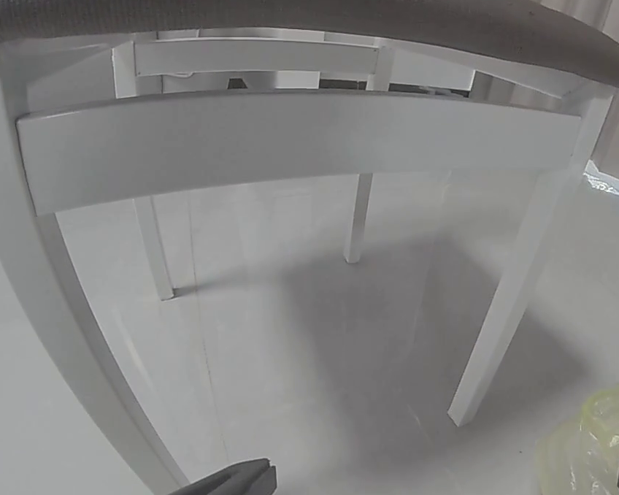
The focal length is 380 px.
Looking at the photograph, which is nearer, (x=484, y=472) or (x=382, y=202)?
(x=484, y=472)

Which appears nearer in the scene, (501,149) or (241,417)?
(501,149)

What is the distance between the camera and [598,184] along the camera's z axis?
1211 millimetres

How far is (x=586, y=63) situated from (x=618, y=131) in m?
1.439

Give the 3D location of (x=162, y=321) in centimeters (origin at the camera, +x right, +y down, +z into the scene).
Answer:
(-23.2, 11.0, 59.5)

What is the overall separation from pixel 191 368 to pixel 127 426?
0.974ft

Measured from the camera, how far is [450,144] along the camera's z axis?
0.198m

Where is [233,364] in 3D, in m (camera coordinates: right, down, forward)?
(-0.110, 0.158, 0.524)

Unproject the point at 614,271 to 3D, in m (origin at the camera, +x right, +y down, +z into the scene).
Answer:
(0.720, 0.049, 0.707)

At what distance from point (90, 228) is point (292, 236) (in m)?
0.443

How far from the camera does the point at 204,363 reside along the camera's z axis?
20.80 inches

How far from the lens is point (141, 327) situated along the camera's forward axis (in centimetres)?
58.4

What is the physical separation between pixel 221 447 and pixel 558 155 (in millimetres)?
457

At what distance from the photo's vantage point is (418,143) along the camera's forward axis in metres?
0.192

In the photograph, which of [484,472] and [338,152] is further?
[484,472]

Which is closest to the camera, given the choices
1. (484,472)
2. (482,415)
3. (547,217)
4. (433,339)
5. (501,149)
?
(501,149)

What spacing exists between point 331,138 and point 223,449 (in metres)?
0.392

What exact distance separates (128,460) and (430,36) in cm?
31.2

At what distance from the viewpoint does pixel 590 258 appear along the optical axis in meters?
0.755

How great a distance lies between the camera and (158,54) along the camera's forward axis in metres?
0.434

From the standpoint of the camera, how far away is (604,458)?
0.542 feet

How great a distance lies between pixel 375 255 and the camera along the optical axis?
2.427ft

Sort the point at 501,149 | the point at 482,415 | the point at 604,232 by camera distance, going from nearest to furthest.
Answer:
the point at 501,149
the point at 482,415
the point at 604,232
